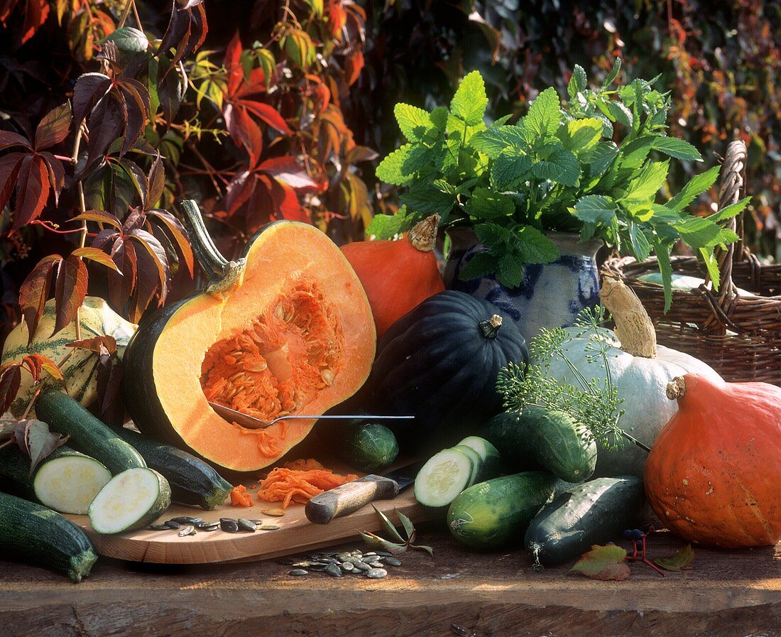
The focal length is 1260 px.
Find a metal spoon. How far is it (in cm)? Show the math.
Pixel: (265, 424)
Opposite edges: (211, 408), (413, 417)
Span in pixels = √((413 − 211)² + (417 − 408)²) = 202 px
Actual span ≈ 19.3 cm
Depth = focal length × actual span ÷ span in pixels = 1260 × 19.3 ÷ 202 = 120.4 cm
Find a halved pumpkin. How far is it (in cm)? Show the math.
Pixel: (252, 347)
Opposite edges: (149, 434), (348, 263)
Span in pixels = √((348 − 149)² + (434 − 263)²) = 262 px
Actual span ≈ 25.7 cm
Depth = focal length × actual span ÷ span in pixels = 1260 × 25.7 ÷ 262 = 123.6 cm
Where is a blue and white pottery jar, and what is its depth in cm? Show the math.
Pixel: (537, 281)
Opposite edges: (445, 270), (598, 290)
Span in pixels = √((598 − 445)² + (290 − 270)²) = 154 px
Actual span ≈ 16.9 cm
Depth = focal length × actual span ÷ span in pixels = 1260 × 16.9 ÷ 154 = 138.3 cm
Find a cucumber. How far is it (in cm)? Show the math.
Pixel: (544, 442)
Opposite edges: (485, 425), (595, 458)
Span in pixels = √((595 − 485)² + (458 − 425)²) = 115 px
Actual span ≈ 10.1 cm
Depth = focal length × actual span ÷ span in pixels = 1260 × 10.1 ÷ 115 = 110.7 cm
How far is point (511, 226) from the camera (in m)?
1.35
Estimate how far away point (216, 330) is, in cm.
119.2
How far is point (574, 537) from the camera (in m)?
1.05
